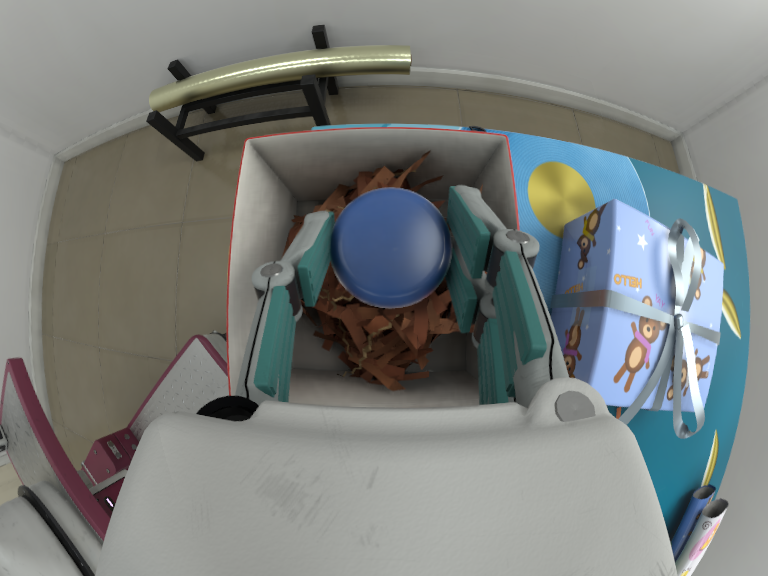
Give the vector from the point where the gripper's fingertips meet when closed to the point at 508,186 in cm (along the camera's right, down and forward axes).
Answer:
(5.6, -3.0, 0.1)

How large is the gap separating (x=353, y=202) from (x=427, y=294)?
0.051m

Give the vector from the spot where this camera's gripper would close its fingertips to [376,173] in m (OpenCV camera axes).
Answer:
(-0.007, -0.048, 0.038)

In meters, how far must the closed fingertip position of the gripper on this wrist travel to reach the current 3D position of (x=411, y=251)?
0.010

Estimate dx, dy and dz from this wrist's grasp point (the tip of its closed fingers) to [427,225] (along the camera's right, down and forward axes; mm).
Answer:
(15, -8, -3)

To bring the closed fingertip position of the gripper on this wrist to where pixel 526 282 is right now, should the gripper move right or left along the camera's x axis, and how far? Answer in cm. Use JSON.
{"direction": "right", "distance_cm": 3.2}

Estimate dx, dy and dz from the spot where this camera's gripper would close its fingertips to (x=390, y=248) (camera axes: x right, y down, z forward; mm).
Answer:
(0, 2, -3)

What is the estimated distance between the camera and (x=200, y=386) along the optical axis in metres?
0.713

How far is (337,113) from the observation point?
1.014 m

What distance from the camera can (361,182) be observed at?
17.3cm

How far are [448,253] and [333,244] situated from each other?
0.161 ft

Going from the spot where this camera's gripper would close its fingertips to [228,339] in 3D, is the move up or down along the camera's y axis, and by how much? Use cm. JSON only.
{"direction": "down", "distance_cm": 4.1}

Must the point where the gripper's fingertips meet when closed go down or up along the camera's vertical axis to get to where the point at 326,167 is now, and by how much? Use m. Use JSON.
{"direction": "up", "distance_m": 0.053}

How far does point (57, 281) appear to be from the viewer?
998mm

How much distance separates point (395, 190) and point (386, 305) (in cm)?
5.0

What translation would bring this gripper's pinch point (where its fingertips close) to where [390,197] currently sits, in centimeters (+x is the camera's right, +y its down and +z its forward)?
(0.0, -2.1, -0.2)

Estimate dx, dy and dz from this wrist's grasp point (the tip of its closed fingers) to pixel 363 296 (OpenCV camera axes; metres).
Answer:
(-0.011, 0.021, -0.002)

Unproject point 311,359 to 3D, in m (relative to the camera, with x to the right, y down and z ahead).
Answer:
(-0.053, 0.052, 0.215)

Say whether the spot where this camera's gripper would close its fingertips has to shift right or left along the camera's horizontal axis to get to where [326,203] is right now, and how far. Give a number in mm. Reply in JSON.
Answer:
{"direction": "left", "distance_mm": 38}

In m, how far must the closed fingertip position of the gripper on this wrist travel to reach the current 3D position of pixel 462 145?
0.067
